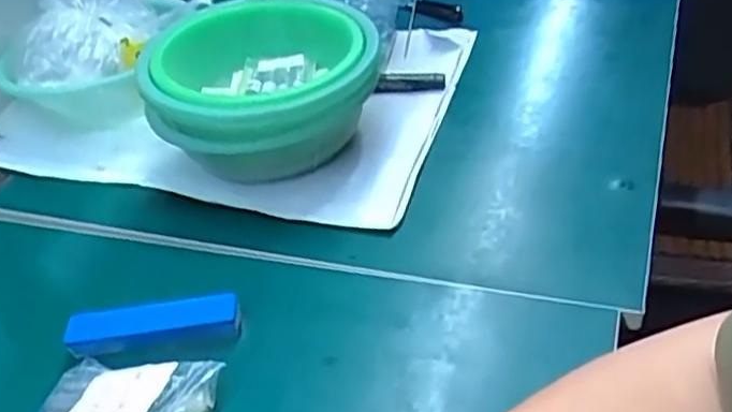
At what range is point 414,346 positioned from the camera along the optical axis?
0.448 m

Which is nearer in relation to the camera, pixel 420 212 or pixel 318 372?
pixel 318 372

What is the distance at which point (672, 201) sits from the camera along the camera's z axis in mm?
664

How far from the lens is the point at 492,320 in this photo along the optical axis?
1.488ft

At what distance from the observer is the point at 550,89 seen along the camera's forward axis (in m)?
0.629

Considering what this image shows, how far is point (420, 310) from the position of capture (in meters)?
0.468

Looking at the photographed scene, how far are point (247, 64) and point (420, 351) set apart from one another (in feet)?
1.085

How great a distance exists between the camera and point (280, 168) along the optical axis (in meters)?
0.577

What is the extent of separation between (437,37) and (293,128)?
245mm

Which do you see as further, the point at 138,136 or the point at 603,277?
the point at 138,136

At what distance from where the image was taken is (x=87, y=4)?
0.685m

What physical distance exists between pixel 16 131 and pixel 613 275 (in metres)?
0.541

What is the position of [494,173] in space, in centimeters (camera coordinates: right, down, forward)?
(10.0, -2.5, 56.8)

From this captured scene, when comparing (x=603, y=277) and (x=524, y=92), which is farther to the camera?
(x=524, y=92)

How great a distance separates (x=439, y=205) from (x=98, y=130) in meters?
0.322

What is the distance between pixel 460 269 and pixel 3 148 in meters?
0.450

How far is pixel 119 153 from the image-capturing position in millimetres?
646

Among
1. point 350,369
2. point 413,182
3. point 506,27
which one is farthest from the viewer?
point 506,27

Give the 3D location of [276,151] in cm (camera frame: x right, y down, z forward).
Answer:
(-6.9, -4.1, 56.2)

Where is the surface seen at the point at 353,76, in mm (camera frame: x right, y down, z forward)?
(-9, -93, 529)

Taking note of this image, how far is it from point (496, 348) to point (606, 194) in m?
0.167

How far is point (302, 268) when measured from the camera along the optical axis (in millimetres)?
515

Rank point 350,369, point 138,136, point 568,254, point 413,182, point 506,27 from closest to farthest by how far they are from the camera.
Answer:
point 350,369, point 568,254, point 413,182, point 138,136, point 506,27
